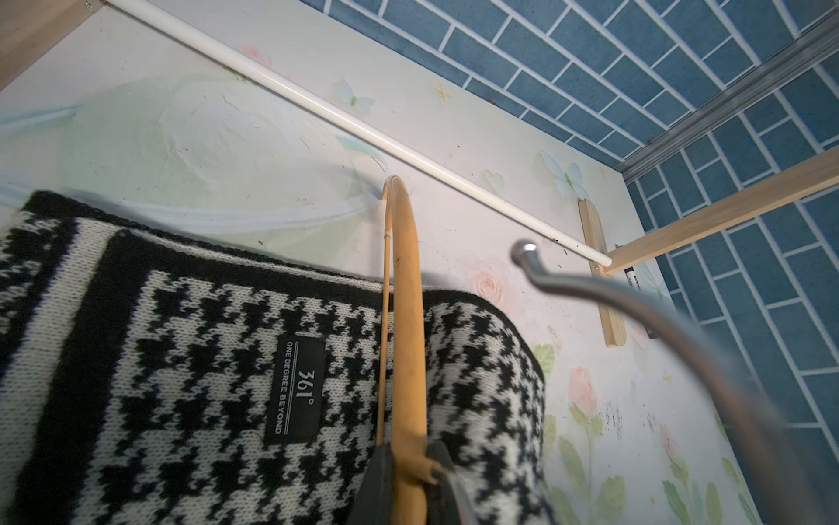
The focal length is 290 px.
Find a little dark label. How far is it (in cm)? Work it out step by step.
Location: (292, 418)
Edges: (271, 389), (321, 393)
Apparent size = √((321 - 271)² + (393 - 389)²) = 50 px
True size ≈ 2.7 cm
Depth = focal length · true size / apparent size = 290 · 2.7 / 50 = 15.7 cm
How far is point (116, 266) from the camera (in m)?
0.153
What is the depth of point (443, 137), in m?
0.365
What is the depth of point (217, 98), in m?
0.237
